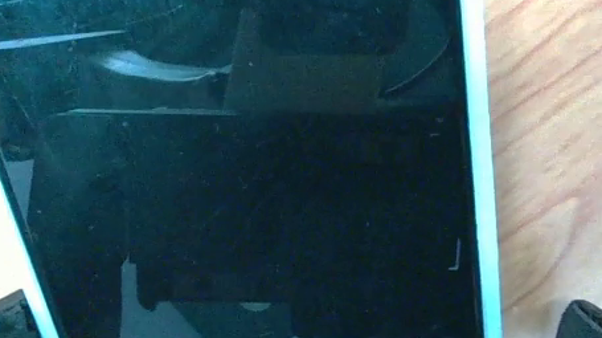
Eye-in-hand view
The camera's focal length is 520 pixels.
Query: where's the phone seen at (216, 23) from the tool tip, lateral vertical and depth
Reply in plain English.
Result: 1.3cm to the left, 5.3cm up and 0.3cm forward, relative to the hand.
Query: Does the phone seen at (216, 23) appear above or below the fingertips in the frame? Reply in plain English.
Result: In the frame, the phone seen at (216, 23) is above the fingertips.
